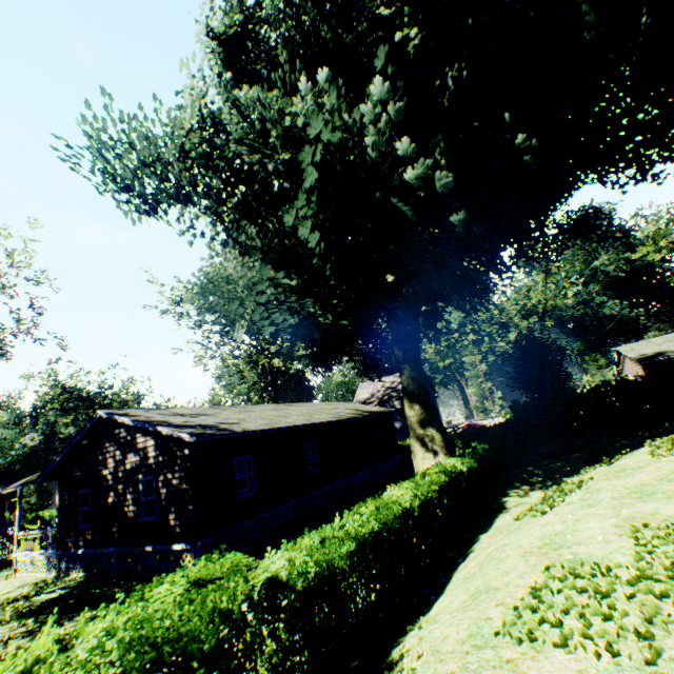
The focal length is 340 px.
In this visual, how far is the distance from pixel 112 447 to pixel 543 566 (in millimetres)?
16621

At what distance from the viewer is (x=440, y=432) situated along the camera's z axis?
16531 millimetres

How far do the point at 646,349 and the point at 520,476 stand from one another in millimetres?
30440

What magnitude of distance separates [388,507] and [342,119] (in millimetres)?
9316

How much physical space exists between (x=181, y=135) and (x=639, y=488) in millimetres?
15081

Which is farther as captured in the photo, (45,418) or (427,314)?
(45,418)

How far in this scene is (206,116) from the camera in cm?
1130

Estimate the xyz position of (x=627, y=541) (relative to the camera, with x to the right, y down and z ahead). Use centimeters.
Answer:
(386, 272, 448)

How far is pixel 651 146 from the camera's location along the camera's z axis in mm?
14336

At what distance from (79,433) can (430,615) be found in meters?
16.7

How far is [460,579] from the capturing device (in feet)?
20.9

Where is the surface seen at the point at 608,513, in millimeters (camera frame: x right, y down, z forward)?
(4347, 2828, 5402)

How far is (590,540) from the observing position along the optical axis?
4.90m

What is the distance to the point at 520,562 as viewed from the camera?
514 cm

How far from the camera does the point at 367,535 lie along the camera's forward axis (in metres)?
6.68

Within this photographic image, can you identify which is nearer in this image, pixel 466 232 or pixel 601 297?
pixel 466 232

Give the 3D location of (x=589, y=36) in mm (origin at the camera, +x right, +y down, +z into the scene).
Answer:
(7742, -9229, 10344)

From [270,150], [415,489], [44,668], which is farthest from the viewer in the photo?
[270,150]

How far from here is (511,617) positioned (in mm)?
4020

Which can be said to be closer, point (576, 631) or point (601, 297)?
point (576, 631)

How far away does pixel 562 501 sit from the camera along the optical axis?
6.75 metres

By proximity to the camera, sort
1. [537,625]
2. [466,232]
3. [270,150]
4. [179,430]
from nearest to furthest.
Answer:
1. [537,625]
2. [270,150]
3. [179,430]
4. [466,232]

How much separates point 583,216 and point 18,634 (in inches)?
1243
